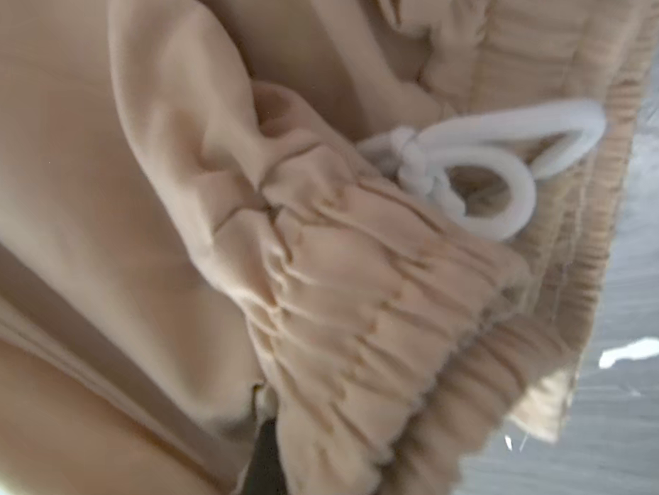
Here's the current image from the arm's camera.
Seen from the camera, the spot at pixel (638, 214) lies at a depth of 12.5 cm.
Along the camera's viewing axis, the spot at pixel (658, 303) is 14.0 cm out.
Looking through the camera, the spot at pixel (587, 409) is about 18.4 cm away.
Relative to the camera, the spot at pixel (510, 461) sits at a depth of 23.5 cm.
A straight line from the spot at pixel (510, 461) to the spot at pixel (654, 376) would be 9.6 cm long.
Of the spot at pixel (654, 376) and the spot at pixel (530, 485), the one sitting further away is the spot at pixel (530, 485).
distance from the spot at pixel (658, 303) to the spot at pixel (587, 409) is roughly 6.0 cm
The camera sees the spot at pixel (610, 365) at a depth of 16.4 cm.
